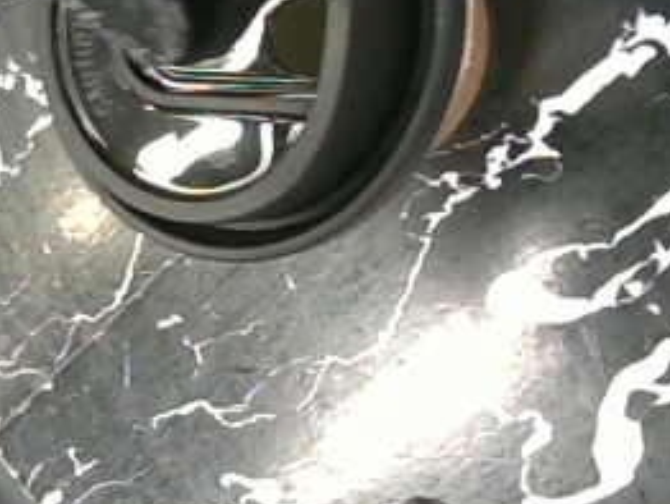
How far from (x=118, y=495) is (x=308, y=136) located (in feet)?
0.655

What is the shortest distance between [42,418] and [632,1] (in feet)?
0.727

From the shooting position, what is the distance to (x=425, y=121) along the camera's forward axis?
0.187 meters

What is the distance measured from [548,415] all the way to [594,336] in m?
0.025

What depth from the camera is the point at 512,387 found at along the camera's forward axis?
289mm

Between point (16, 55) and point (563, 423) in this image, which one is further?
point (16, 55)

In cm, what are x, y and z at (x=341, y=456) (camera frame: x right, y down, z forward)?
(0.2, 6.3, 30.7)

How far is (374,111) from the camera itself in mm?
183

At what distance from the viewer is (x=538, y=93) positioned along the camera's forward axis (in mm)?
278

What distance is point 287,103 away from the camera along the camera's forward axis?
181 millimetres

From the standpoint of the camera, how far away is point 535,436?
0.289 m

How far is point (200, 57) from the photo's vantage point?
0.188 m

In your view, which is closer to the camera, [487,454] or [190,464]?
[487,454]

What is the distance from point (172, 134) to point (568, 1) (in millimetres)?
126

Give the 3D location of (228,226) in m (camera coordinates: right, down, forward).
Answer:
(-0.021, -0.005, 0.198)

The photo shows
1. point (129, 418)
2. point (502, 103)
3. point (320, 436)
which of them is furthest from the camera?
point (129, 418)

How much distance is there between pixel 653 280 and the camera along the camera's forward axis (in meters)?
0.275

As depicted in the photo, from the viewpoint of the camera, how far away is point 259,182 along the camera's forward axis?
18.5cm

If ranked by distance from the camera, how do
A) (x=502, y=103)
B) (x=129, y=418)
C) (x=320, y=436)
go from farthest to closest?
(x=129, y=418)
(x=320, y=436)
(x=502, y=103)

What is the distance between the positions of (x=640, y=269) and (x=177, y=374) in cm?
14.0

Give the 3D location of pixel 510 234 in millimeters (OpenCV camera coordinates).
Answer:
(46, -4, 284)

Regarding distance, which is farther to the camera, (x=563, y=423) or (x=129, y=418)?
(x=129, y=418)

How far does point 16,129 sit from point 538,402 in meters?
0.186
